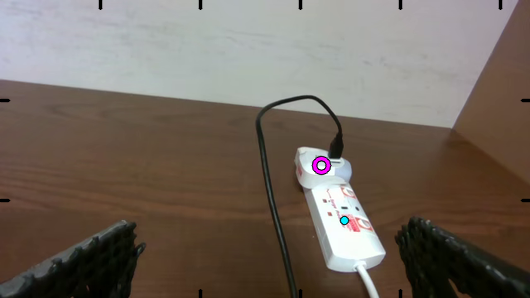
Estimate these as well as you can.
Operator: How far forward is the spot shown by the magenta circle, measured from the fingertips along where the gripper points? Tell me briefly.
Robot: Close to 23.2 centimetres.
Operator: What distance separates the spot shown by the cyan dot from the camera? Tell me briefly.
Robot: Depth: 30.1 centimetres.
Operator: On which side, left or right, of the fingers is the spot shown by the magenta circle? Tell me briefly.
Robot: Should be right.
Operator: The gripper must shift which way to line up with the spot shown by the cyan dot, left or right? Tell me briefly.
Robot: Right, no doubt.
